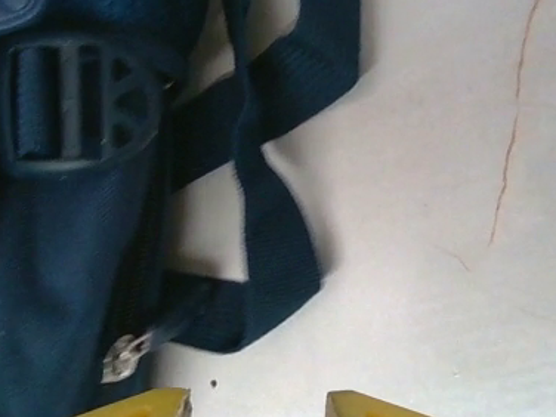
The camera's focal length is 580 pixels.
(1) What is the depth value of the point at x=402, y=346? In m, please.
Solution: 0.163 m
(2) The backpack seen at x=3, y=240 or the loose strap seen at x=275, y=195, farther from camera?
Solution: the loose strap
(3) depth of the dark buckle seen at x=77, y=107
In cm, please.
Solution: 13.0 cm
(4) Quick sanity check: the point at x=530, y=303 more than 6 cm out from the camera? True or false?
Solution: true
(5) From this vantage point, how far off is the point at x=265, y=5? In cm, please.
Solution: 17.6 cm
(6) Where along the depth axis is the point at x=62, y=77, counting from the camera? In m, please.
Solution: 0.129 m
